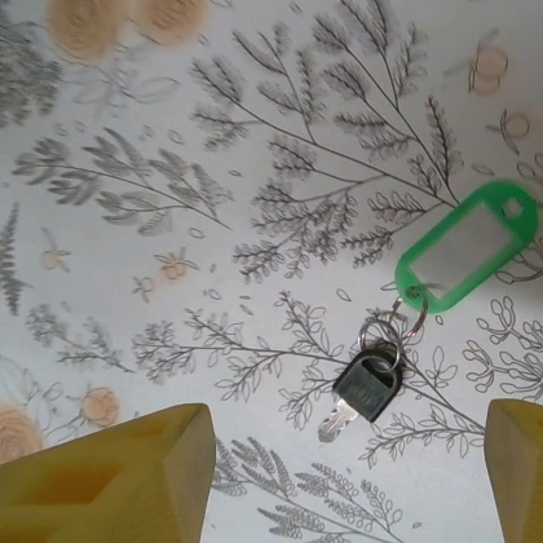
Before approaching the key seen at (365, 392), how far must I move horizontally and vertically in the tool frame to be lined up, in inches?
right by 0.2 inches and down by 1.7 inches
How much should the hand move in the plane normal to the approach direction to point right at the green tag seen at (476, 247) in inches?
right by 1.6 inches and up by 0.1 inches
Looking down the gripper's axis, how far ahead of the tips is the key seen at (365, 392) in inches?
2.2 inches
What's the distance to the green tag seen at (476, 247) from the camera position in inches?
6.1 inches
